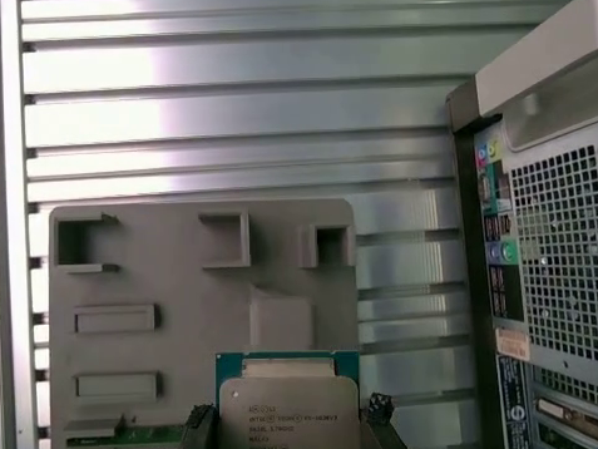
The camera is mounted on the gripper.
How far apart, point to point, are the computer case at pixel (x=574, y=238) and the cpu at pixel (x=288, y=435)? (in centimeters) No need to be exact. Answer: Around 21cm.
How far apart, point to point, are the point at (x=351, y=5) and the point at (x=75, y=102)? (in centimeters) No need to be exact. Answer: Around 22cm.
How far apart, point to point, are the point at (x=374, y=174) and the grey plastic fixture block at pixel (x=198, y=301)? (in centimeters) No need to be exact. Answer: Around 16cm.
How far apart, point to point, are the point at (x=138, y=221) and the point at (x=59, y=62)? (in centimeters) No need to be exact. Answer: Around 13cm.
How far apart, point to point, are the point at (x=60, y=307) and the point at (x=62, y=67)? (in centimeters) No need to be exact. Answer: Around 18cm.
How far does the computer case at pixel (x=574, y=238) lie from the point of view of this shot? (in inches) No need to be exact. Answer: Around 11in.
